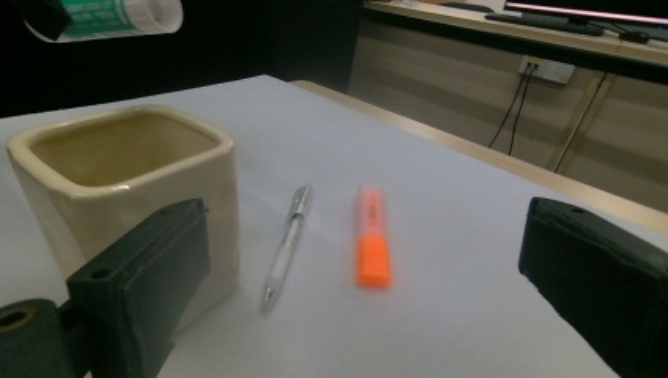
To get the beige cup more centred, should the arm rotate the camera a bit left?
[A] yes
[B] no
A
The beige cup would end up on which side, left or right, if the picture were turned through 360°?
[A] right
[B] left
B
